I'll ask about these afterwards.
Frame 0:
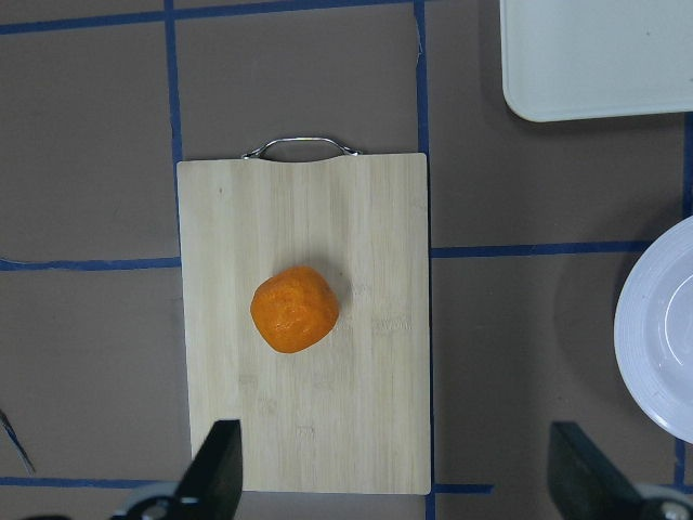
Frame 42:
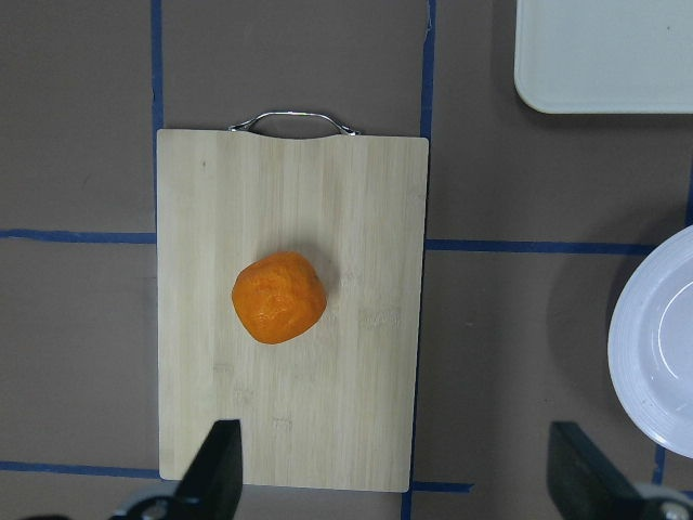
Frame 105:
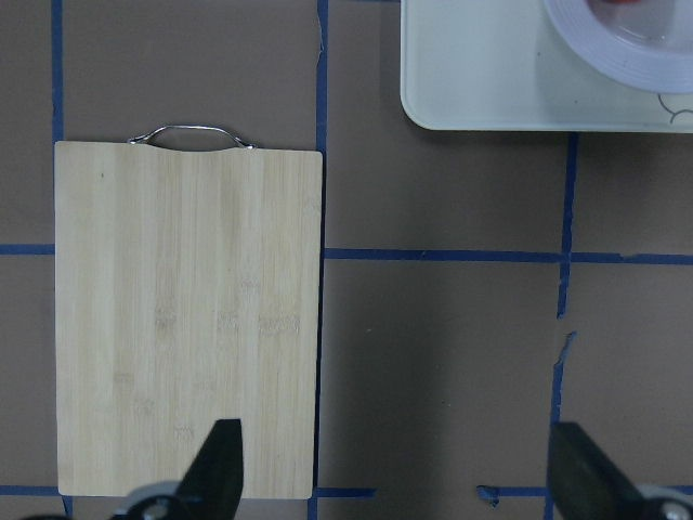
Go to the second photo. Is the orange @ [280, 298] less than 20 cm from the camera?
No.
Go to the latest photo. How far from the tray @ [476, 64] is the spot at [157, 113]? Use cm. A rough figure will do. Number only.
30
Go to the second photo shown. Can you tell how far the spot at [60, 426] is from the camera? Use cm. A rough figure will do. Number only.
50
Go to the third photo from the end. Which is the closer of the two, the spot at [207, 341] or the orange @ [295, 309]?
orange @ [295, 309]
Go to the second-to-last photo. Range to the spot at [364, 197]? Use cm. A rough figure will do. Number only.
45
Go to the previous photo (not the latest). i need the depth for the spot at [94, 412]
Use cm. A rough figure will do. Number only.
50
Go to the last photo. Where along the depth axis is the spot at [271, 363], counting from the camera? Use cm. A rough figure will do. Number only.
48
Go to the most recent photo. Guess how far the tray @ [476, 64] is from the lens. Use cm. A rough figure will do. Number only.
47
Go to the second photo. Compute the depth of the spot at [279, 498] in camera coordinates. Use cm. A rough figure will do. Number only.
50
